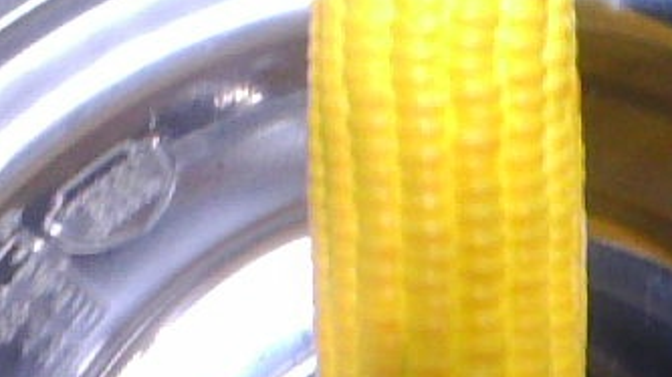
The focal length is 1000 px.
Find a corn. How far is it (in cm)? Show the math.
Location: (446, 154)
Opposite edges: (315, 270), (584, 270)
Apparent size = 584 - 315 = 269 px
Physical size ~ 4.2 cm
Depth = focal length * physical size / apparent size = 1000 * 4.2 / 269 = 15.6 cm
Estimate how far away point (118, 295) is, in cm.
21.5
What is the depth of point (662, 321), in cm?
22.0
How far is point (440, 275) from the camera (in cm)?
14.8
